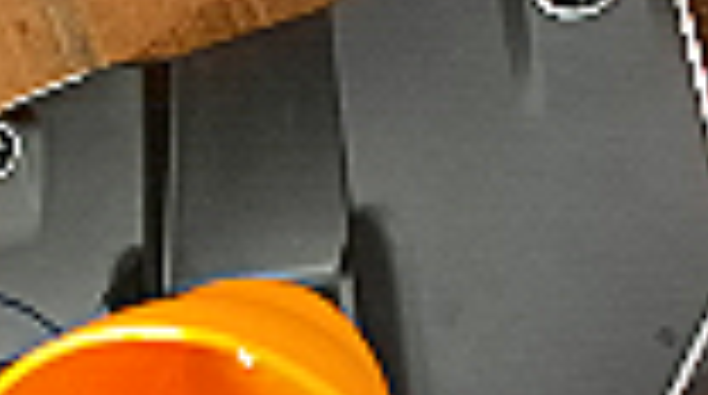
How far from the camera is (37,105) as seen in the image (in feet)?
1.903

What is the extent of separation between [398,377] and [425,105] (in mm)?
190

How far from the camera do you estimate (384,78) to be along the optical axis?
18.06 inches

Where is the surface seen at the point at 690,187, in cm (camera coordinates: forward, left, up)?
(39.0, -20.0, 0.6)

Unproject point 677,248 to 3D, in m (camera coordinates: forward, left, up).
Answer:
(0.387, -0.191, -0.031)

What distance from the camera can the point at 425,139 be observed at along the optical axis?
1.451 ft

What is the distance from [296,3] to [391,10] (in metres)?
0.361

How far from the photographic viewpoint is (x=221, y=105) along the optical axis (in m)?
0.549

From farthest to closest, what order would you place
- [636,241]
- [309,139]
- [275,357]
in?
[309,139], [636,241], [275,357]

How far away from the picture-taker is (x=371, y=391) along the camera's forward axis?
12.1 cm

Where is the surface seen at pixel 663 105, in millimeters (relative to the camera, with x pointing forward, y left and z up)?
(402, -190, 57)

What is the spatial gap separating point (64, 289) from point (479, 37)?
1.346 feet

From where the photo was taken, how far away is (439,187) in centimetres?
43.3

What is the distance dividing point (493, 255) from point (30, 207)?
428 millimetres

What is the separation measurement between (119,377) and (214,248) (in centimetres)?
39.0

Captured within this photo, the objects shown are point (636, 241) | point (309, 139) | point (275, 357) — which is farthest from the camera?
point (309, 139)

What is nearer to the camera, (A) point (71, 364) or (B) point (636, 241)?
(A) point (71, 364)

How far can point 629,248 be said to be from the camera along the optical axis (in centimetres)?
39.5

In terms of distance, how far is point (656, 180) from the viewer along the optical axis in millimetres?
397

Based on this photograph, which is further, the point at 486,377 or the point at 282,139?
the point at 282,139

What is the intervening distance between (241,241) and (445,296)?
18.5 centimetres

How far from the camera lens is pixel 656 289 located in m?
0.386
